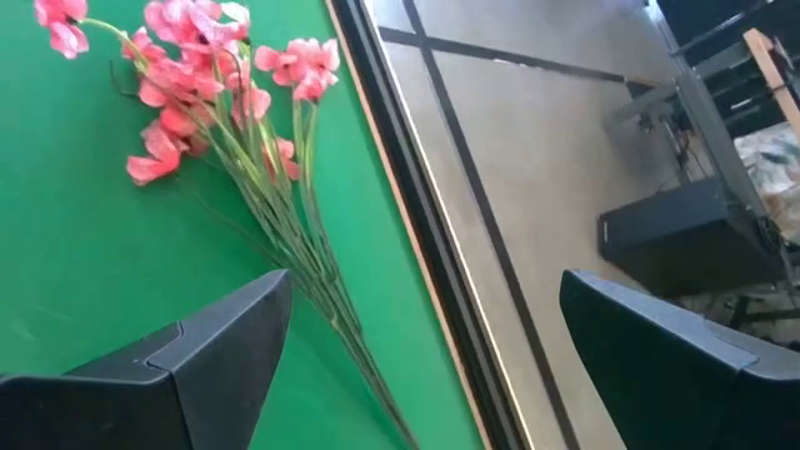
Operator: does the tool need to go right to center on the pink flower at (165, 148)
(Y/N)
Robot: N.
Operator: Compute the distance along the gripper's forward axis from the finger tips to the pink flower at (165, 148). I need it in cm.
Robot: 12.0 cm.
